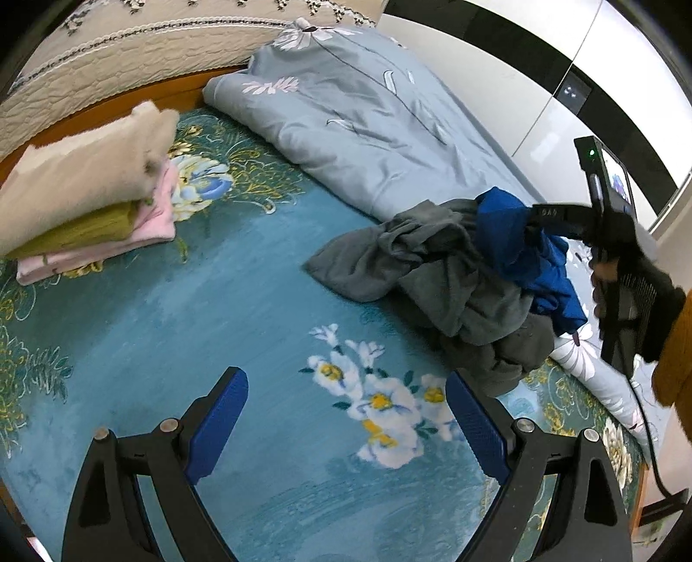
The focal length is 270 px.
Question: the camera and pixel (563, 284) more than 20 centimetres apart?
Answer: yes

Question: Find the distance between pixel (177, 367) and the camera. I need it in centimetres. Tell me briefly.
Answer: From where the picture was taken, pixel (177, 367) is about 23.3 centimetres away.

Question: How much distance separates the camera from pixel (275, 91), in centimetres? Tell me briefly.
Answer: Pixel (275, 91) sits 53.6 centimetres from the camera.

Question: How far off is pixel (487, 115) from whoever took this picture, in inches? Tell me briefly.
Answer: Measured from the camera, pixel (487, 115) is 44.5 inches away.

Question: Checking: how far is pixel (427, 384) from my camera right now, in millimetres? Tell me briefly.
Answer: The distance between the lens and pixel (427, 384) is 310 millimetres.

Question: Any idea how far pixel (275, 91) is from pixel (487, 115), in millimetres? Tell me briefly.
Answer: The segment joining pixel (275, 91) and pixel (487, 115) has a length of 1226 millimetres.

